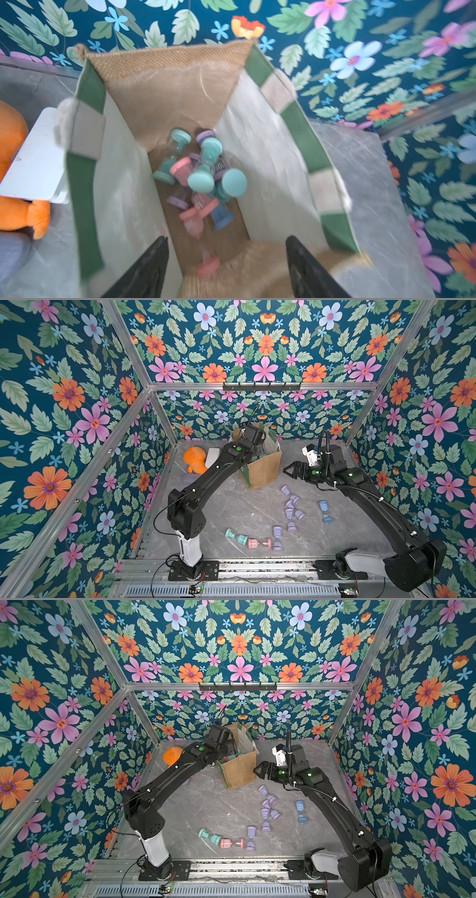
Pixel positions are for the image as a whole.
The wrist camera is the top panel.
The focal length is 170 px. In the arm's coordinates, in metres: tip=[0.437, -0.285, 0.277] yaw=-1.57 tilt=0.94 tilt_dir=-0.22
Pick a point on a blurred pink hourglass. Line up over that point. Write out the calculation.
Blurred pink hourglass: pixel (208, 263)
Going straight down, the gripper lands at: (192, 237)
Error right in the picture ≈ 0.030 m
Error up in the picture ≈ -0.038 m
Picture right, in the arm's axes = (cos(yaw), sin(yaw)) = (cos(-1.57), sin(-1.57)) = (0.001, -1.000)
Picture up, in the arm's axes = (-sin(yaw), cos(yaw)) = (1.000, 0.001)
Move = error right · picture right + error up · picture up = 0.030 · (0.001, -1.000) + (-0.038) · (1.000, 0.001) = (-0.038, -0.030) m
New position = tip + move = (0.437, -0.285) + (-0.038, -0.030) = (0.399, -0.315) m
Length of the move = √((-0.038)² + (-0.030)²) = 0.048 m
Lined up already (within 0.02 m)? 0.048 ≥ 0.02, so no
